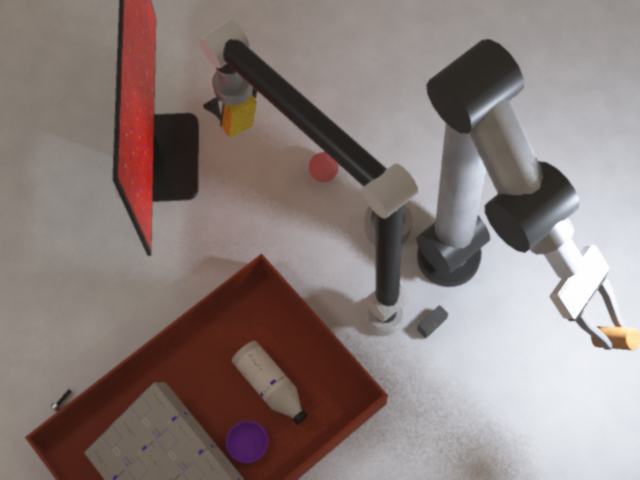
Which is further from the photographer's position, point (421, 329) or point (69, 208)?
point (69, 208)

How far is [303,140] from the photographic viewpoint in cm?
238.7

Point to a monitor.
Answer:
(137, 127)

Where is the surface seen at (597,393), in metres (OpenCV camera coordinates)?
(0.569, 0.315, 2.148)

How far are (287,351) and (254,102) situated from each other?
521 mm

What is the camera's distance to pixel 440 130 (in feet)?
7.840

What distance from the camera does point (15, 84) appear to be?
2.459 meters

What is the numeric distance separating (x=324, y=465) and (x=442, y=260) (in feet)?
1.564

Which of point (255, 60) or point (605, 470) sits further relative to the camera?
point (605, 470)

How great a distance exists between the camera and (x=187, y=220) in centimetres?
231.5

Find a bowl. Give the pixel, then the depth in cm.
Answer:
[246,441], 211.7 cm

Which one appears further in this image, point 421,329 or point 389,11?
point 389,11

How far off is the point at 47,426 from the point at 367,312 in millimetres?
686

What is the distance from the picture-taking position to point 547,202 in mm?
1663

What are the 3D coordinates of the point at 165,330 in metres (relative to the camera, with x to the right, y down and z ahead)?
(-0.316, 0.185, 2.139)

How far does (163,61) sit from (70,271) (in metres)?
0.557

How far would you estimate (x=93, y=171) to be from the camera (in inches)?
93.17

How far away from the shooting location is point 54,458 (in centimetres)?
211.5

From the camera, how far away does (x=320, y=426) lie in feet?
6.987
